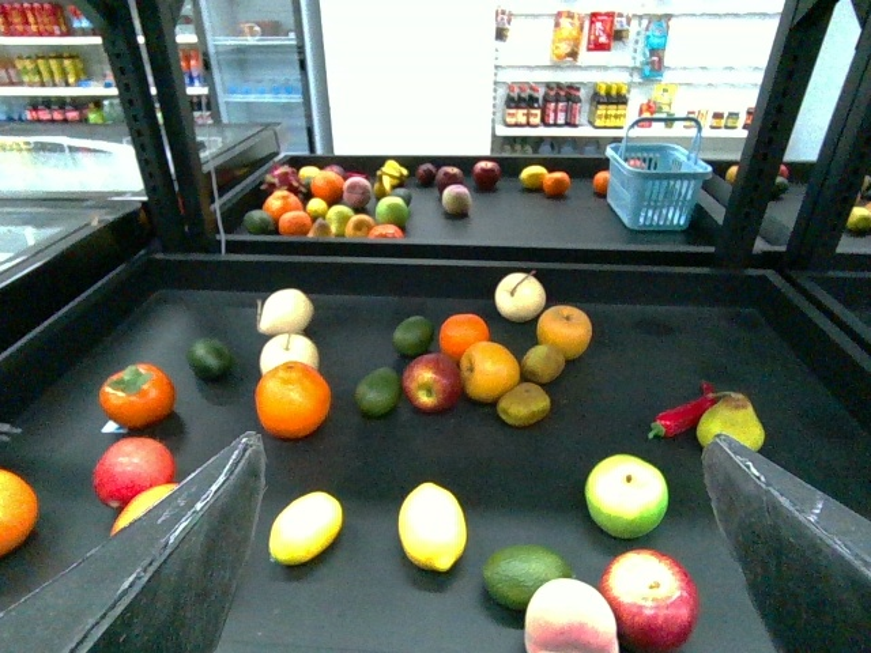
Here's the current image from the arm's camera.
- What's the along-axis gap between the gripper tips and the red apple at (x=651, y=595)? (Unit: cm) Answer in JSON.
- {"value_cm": 20.8}
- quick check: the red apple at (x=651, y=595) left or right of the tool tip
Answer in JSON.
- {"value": "right"}
